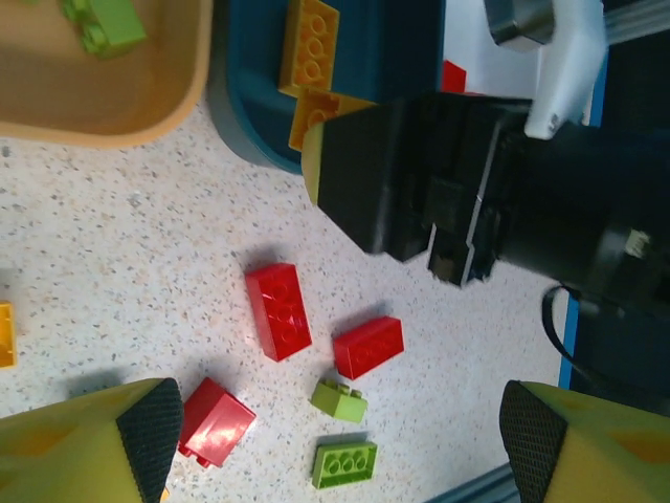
- What's the left-right, up-down, front-back correction to get the jaws on the orange tub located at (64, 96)?
- left by 14.8 cm, then up by 4.8 cm, then forward by 15.8 cm
